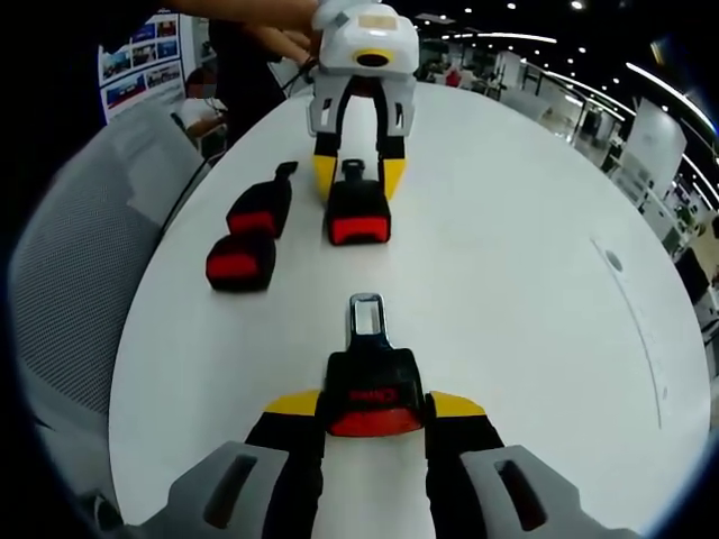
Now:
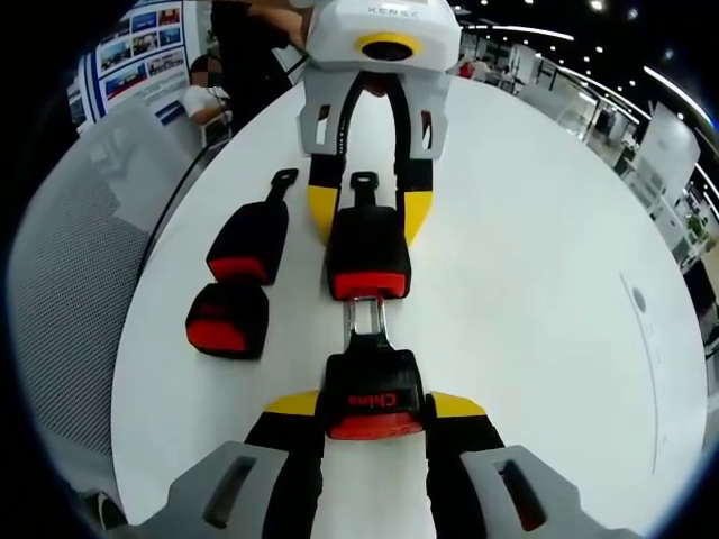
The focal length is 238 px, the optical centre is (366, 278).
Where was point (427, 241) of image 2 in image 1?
[405, 205]
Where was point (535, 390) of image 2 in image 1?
[512, 315]
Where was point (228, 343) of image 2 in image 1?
[242, 268]
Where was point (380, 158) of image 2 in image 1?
[365, 147]
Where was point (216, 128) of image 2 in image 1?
[209, 144]
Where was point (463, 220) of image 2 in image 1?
[436, 191]
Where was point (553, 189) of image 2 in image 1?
[523, 171]
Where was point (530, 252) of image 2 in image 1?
[497, 213]
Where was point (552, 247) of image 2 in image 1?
[519, 211]
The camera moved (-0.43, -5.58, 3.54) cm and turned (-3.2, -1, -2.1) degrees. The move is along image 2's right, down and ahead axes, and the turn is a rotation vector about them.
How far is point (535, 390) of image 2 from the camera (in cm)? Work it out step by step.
Match in image 1: (512, 315)
Lens distortion: too large to triangulate
Depth ≈ 12.5 cm
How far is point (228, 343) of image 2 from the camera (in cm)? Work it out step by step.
Match in image 1: (242, 268)
Lens distortion: too large to triangulate
Depth ≈ 12.1 cm
